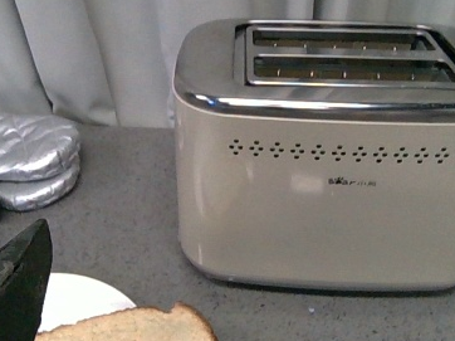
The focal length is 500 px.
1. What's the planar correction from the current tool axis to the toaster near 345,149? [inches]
3.2 in to the right, 4.2 in down
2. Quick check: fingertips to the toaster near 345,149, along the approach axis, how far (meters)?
approx. 0.195 m
